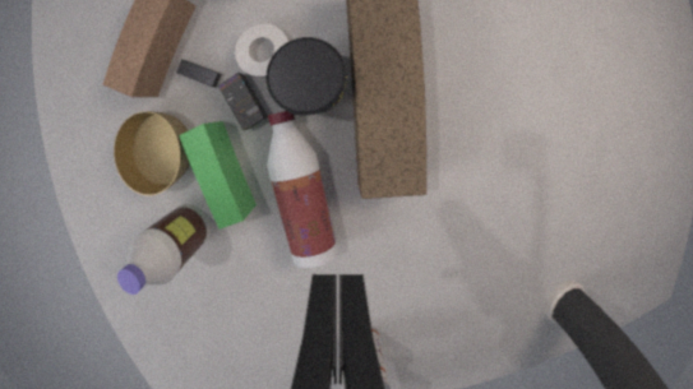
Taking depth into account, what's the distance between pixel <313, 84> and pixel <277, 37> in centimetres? 12.4
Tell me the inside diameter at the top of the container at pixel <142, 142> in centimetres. 10.7
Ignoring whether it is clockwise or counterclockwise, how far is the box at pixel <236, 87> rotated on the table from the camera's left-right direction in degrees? 62
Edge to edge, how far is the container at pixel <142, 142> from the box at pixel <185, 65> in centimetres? 5.4
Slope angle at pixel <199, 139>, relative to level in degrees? 0
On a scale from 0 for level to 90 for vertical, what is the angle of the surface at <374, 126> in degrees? 0
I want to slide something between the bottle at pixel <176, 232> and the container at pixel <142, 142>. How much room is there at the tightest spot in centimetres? 3.0
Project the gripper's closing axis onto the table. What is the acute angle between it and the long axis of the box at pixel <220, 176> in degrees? 71
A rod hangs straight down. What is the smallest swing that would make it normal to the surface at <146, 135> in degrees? 0
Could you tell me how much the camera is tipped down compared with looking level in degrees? 75
